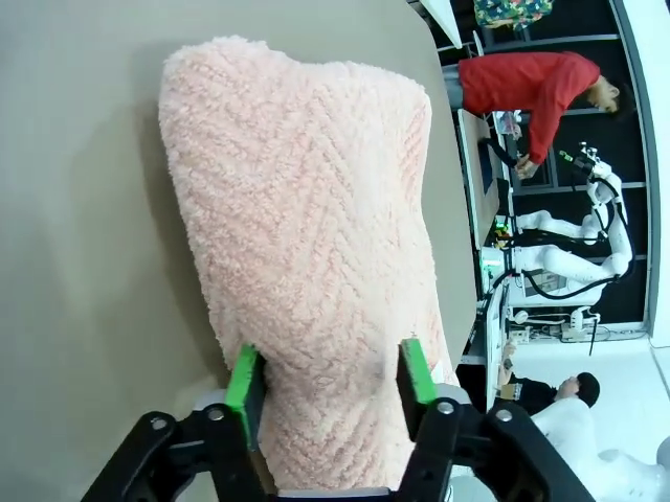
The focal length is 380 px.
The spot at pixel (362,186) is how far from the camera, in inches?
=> 5.7 inches.
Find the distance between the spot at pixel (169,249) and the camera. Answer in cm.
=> 14.6 centimeters.
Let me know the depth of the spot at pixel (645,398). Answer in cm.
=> 254.4 centimeters.
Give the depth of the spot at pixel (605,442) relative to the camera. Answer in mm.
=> 2317 millimeters.
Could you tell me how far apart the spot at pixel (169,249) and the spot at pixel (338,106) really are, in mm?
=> 89 millimeters.
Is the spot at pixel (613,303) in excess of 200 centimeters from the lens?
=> Yes.
